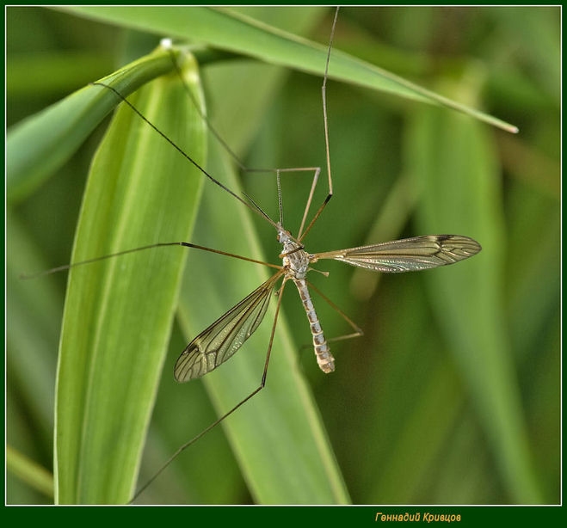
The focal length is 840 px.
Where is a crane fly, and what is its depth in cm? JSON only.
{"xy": [286, 273], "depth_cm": 11.4}
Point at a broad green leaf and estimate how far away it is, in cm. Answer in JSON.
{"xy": [124, 290], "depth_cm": 9.4}
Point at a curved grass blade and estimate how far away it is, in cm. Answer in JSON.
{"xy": [268, 47], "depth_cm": 9.1}
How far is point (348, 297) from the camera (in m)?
0.136
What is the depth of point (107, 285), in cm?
9.4
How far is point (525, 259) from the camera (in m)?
0.141
